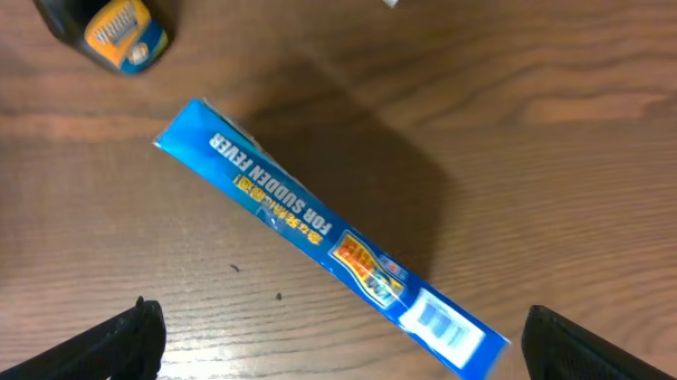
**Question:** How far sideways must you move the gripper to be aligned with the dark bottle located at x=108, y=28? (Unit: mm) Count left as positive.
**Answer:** 122

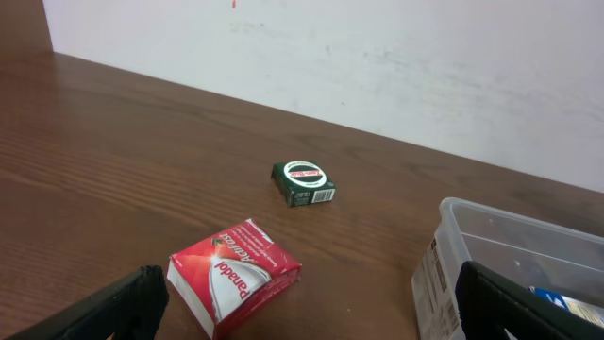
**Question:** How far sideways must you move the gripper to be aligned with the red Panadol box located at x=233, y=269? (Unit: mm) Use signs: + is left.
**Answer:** 55

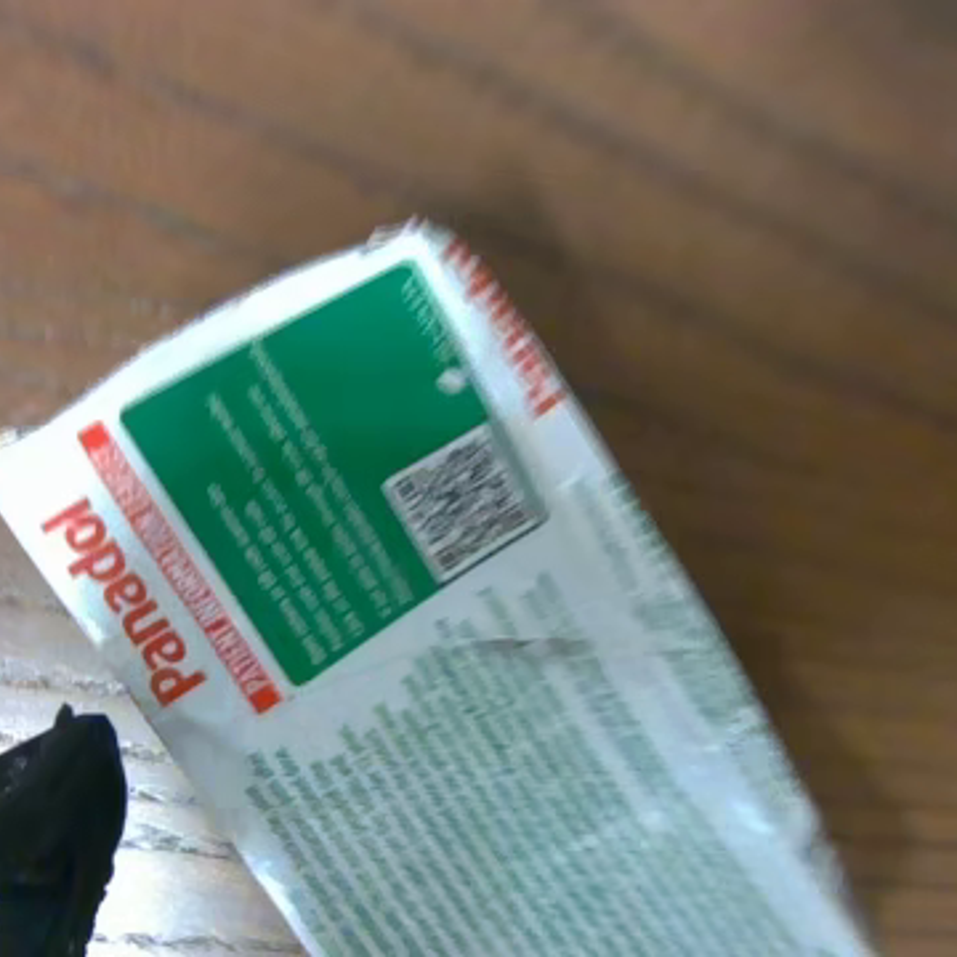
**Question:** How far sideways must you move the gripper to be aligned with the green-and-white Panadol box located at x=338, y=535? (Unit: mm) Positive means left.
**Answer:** 22

